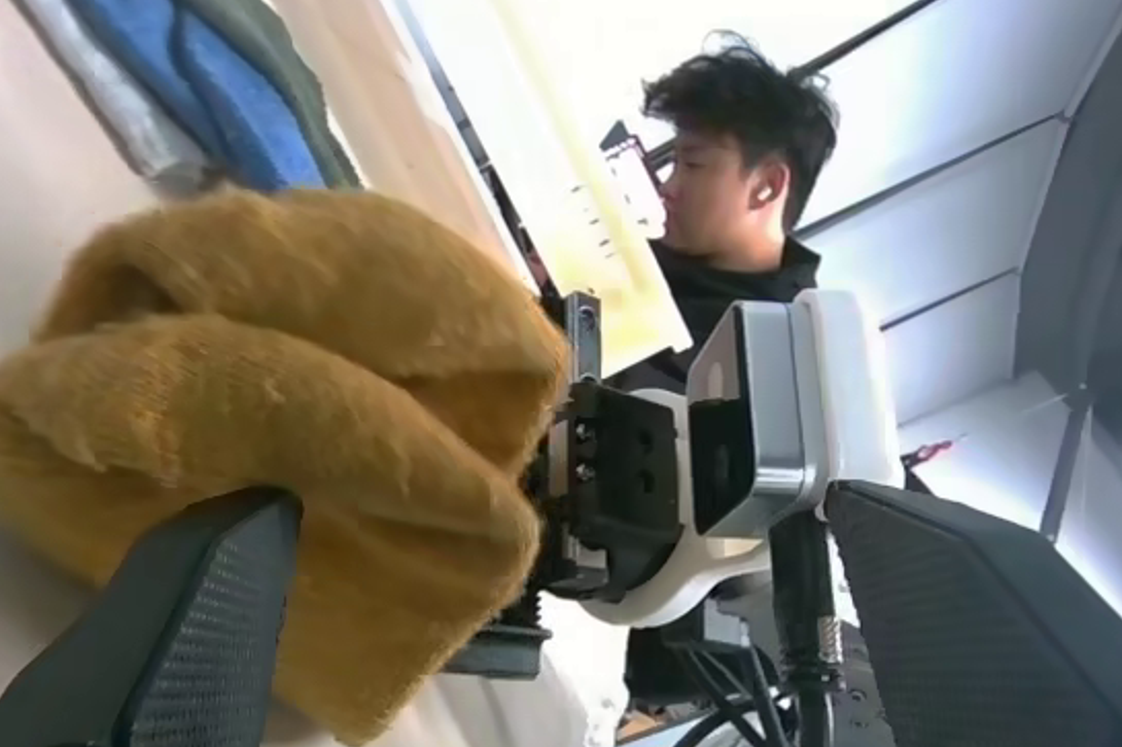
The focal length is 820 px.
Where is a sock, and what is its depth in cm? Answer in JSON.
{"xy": [274, 383], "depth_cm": 9.9}
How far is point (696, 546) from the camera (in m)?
0.199
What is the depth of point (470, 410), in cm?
12.7
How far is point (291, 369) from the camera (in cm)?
10.0
